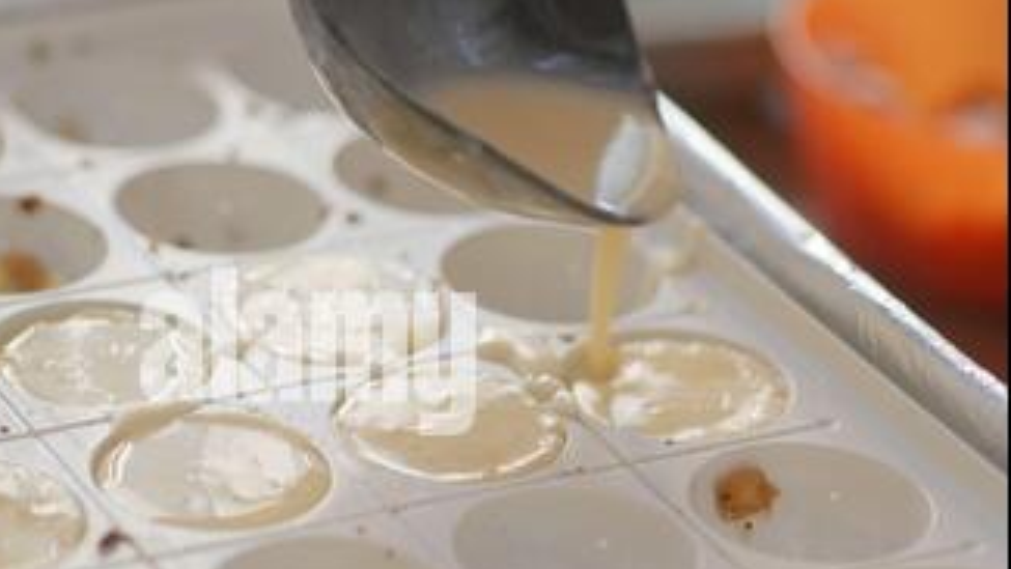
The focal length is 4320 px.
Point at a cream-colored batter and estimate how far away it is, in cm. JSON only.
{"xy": [452, 427], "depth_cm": 82.5}
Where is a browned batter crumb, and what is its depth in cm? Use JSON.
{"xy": [7, 275], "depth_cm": 88.7}
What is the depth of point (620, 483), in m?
0.81
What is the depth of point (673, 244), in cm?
88.3
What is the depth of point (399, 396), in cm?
83.3
